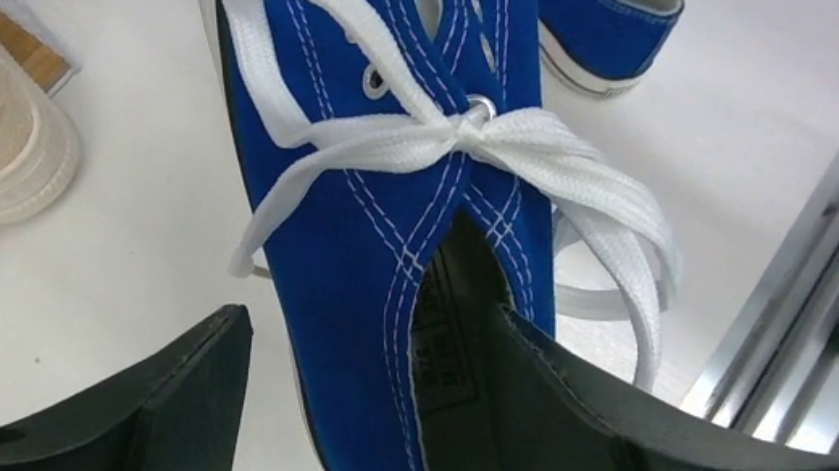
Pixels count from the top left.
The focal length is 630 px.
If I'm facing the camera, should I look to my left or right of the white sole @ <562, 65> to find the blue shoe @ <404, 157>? Right.
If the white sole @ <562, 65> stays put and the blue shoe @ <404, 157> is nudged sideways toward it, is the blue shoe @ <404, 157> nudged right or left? Right.
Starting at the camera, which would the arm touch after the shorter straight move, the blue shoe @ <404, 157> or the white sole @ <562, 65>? The blue shoe.
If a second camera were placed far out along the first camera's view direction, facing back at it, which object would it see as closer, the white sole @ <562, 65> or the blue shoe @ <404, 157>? The white sole.
